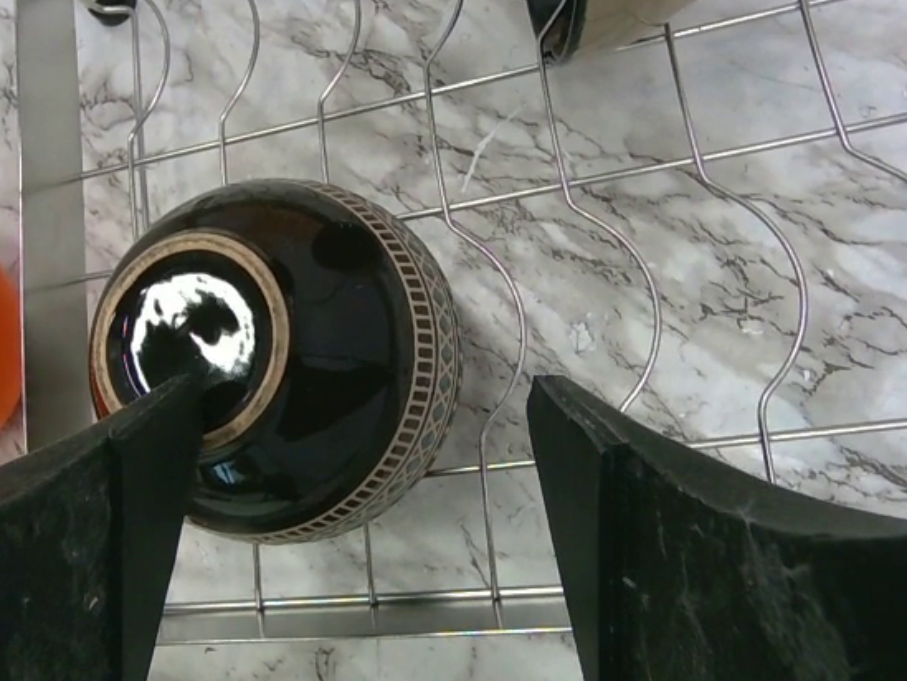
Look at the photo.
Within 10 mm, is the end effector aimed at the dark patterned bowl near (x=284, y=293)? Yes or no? No
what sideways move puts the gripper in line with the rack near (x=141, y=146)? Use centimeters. Left: 10.8 cm
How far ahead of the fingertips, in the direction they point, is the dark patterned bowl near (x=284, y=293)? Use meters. 0.022 m
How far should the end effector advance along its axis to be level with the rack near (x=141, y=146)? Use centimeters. 16.7 cm
